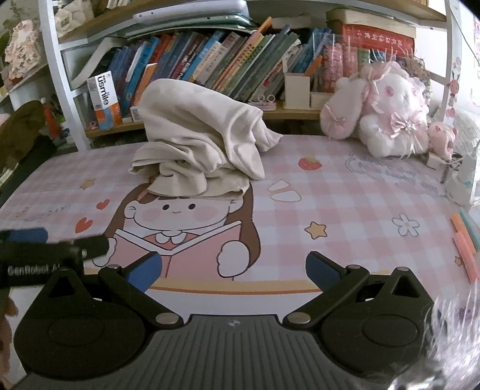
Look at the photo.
Question: Between pixel (381, 88) and the bookshelf at (210, 60), what's the distance? Use cm. Answer in JSON.
Answer: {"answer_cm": 35.3}

Question: Between pixel (337, 166) and pixel (167, 227), what's the distance? Use cm. Answer in JSON.
Answer: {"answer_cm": 26.3}

Question: Between pixel (325, 43) and pixel (63, 190), what's the distance? Use cm. Answer in JSON.
Answer: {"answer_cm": 61.9}

